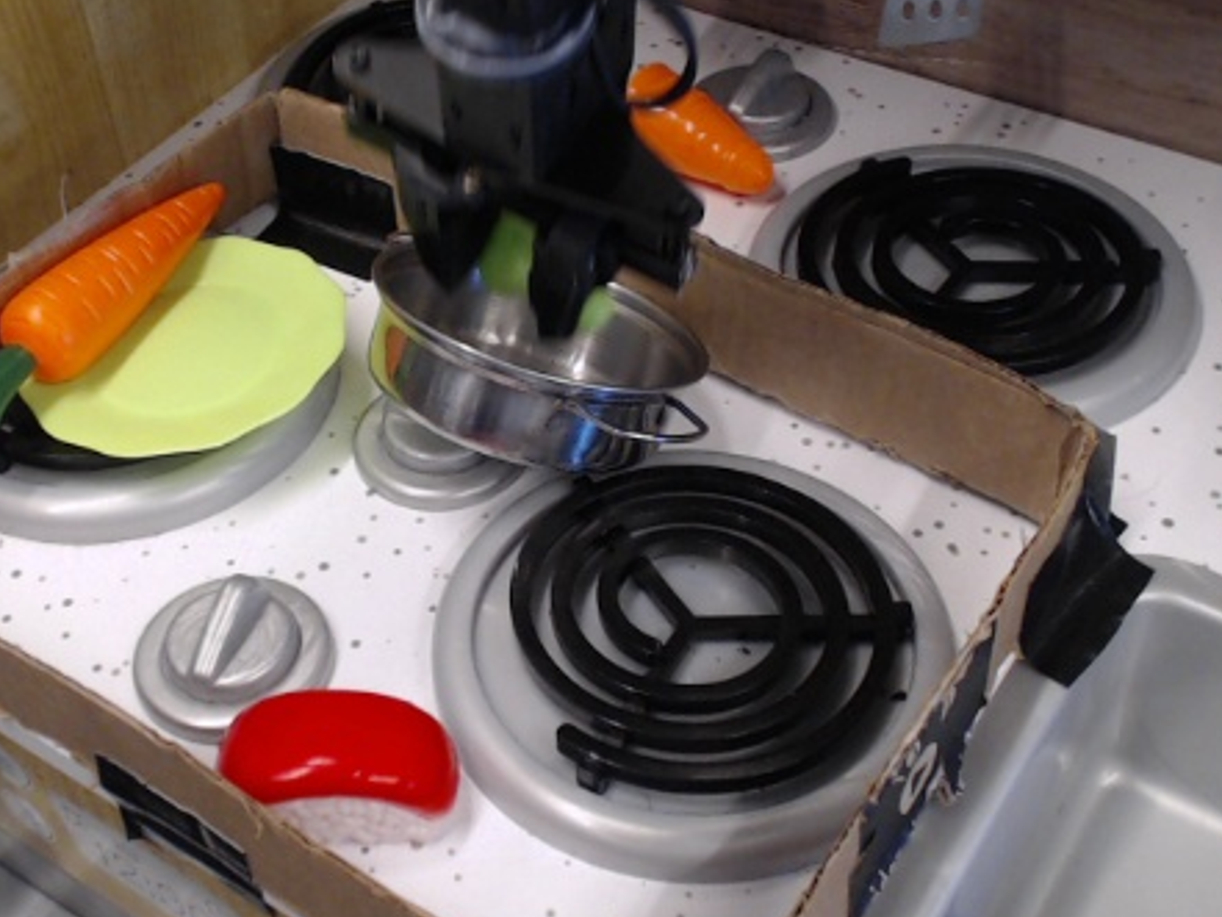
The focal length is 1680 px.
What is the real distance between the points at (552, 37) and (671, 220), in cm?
5.5
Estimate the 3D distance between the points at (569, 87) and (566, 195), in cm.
2.6
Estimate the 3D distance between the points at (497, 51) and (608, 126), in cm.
5.4
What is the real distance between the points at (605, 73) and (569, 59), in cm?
4.2
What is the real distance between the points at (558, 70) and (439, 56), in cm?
2.6
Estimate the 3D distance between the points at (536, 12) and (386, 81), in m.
0.074
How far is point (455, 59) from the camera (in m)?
0.361
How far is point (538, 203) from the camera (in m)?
0.419
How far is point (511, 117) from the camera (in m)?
0.383
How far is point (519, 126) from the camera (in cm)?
38.4
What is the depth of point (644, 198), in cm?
39.7
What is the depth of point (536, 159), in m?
0.393
